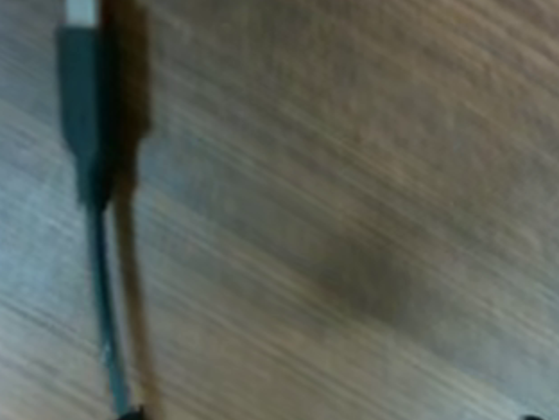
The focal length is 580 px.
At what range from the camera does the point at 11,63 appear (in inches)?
4.64

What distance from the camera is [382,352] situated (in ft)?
0.393

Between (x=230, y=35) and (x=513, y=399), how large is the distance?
9.2 centimetres

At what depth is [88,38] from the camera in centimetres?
10.7

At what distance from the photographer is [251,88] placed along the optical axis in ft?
0.360

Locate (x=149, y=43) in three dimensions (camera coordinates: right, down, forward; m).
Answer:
(-0.024, -0.031, 0.111)

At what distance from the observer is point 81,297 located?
0.427 ft

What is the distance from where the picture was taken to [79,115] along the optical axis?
11.1 cm

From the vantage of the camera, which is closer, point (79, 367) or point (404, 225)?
point (404, 225)

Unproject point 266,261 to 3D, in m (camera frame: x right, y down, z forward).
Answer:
(-0.002, 0.011, 0.119)

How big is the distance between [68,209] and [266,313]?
0.046 metres

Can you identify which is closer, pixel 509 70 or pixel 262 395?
pixel 509 70

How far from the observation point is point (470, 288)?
0.112 meters

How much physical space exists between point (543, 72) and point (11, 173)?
106mm

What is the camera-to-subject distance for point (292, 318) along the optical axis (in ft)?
0.399

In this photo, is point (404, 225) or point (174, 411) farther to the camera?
point (174, 411)

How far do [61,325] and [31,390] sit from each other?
20mm

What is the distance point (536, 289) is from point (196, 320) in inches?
2.78

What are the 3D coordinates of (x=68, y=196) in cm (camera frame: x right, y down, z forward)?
(-4.3, -0.3, 12.4)

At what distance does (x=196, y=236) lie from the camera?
12.1cm

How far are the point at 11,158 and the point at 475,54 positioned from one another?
0.093 metres
